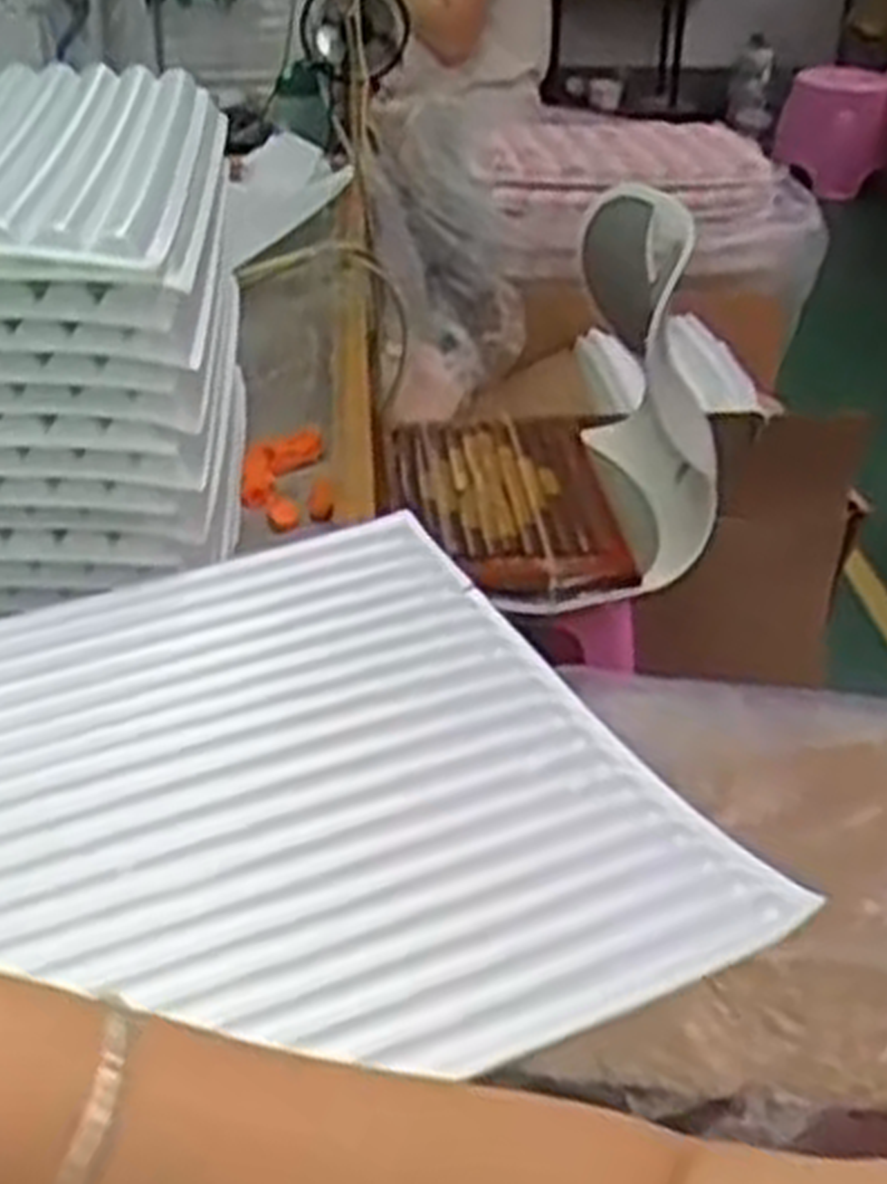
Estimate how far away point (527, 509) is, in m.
1.48
